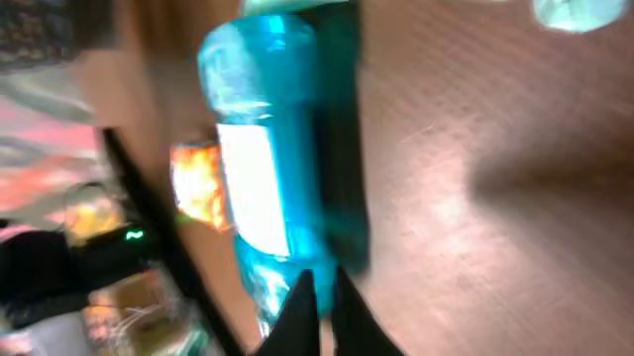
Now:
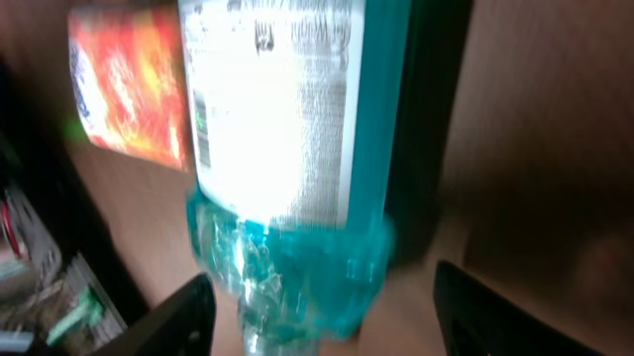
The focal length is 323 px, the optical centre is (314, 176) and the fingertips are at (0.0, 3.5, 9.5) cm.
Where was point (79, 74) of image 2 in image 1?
[176, 181]
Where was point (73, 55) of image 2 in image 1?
[172, 171]
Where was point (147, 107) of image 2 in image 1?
[205, 195]
